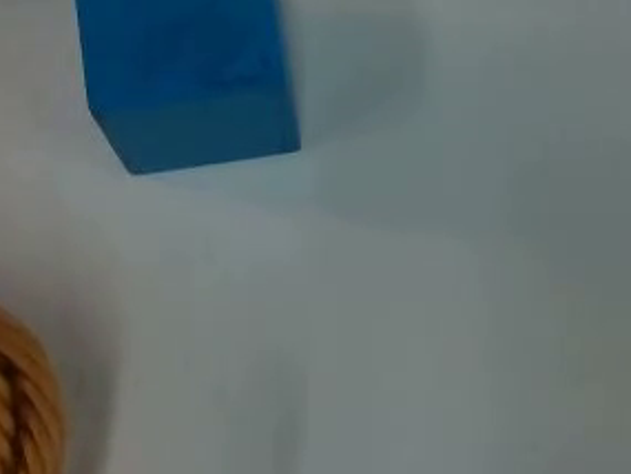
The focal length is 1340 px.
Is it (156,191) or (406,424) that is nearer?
(406,424)

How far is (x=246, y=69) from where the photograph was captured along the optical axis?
0.343 meters

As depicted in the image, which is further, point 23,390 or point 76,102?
point 76,102

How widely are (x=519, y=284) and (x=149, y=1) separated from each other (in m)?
0.124

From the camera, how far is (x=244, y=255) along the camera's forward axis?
14.91 inches

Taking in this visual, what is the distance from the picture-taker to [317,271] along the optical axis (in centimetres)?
37.6

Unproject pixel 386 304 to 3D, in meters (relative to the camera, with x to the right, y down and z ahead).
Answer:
(0.019, 0.019, 0.371)

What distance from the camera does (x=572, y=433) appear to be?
356 millimetres

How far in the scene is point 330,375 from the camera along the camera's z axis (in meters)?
0.366

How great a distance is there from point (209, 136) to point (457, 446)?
4.19 inches

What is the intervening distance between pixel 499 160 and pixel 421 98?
2.9 cm

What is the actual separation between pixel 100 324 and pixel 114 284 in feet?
0.039

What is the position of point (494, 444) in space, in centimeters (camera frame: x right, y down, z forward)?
(4.8, 5.6, 35.7)

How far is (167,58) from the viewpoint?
0.345 meters

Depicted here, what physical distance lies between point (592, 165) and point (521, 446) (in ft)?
0.272

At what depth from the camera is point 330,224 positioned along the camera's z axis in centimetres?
37.9

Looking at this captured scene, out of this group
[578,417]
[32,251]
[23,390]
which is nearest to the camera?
[23,390]

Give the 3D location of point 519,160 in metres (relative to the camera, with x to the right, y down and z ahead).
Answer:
(0.058, -0.022, 0.381)

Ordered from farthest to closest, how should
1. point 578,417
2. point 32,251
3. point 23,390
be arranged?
point 32,251
point 578,417
point 23,390

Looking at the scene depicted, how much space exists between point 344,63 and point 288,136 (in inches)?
1.33

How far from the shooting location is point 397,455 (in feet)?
1.175

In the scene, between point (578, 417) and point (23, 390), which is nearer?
point (23, 390)

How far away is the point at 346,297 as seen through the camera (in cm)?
37.3
